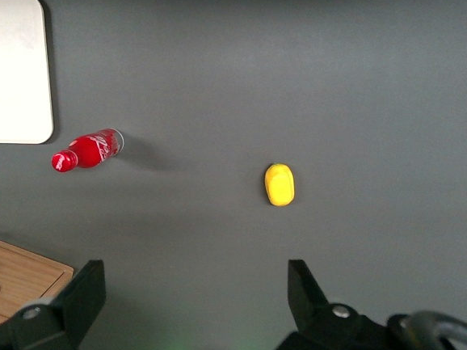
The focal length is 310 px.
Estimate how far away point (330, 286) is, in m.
0.638
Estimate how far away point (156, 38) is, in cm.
55.0
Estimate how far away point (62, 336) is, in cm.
7.9
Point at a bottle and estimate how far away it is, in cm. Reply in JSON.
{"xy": [89, 149], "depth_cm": 46.3}
